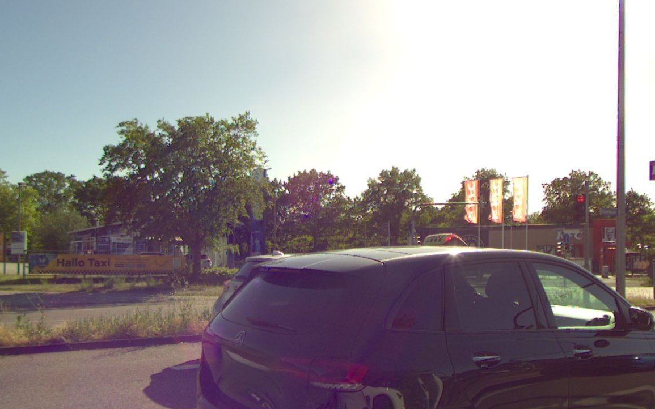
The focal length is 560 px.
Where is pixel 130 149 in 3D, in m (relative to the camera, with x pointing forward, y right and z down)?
(27.79, -9.99, -2.70)

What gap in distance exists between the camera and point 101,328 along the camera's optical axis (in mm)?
8337

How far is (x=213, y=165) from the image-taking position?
26.5m

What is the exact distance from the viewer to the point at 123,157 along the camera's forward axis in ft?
81.8

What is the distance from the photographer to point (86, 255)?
29009 mm

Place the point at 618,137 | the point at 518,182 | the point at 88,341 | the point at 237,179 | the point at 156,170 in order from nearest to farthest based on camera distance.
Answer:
1. the point at 88,341
2. the point at 618,137
3. the point at 156,170
4. the point at 237,179
5. the point at 518,182

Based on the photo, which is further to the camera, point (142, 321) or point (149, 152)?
point (149, 152)

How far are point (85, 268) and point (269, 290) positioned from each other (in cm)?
2942

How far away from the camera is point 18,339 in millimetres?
7515

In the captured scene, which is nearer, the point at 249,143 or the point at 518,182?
the point at 249,143

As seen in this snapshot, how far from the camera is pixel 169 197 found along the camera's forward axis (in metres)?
29.1

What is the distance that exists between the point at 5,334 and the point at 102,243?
97.5 ft

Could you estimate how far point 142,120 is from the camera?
86.7 ft

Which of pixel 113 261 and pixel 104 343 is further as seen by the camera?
pixel 113 261

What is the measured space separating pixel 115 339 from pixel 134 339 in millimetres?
314

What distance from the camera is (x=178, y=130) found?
88.0 feet

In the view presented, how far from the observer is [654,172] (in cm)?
8008

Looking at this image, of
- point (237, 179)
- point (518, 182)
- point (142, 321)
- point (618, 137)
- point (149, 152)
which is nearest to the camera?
point (142, 321)

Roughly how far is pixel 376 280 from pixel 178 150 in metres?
23.9

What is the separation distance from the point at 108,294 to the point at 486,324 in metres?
20.2

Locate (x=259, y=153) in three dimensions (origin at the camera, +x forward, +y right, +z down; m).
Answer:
(28.85, -3.58, -2.52)

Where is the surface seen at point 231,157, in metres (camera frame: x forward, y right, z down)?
(27.88, -4.87, -2.27)

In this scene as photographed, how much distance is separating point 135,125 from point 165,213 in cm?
424
